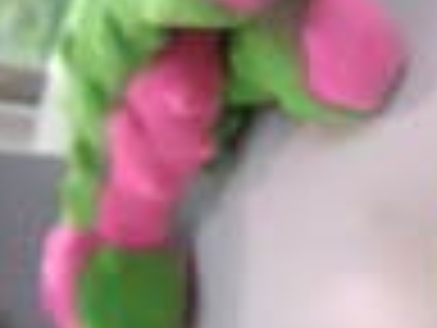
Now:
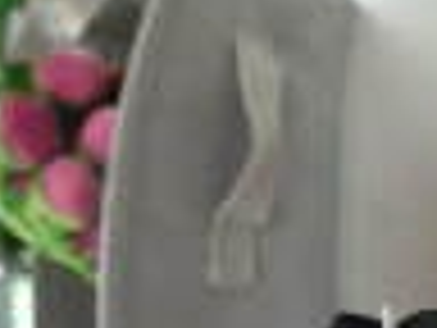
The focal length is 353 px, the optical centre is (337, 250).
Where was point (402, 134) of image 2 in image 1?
hidden
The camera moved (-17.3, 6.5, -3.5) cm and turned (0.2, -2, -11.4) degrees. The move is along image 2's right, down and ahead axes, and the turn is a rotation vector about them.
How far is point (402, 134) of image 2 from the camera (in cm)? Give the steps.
In image 1: hidden, so can't triangulate
Estimated depth ~ 22.9 cm
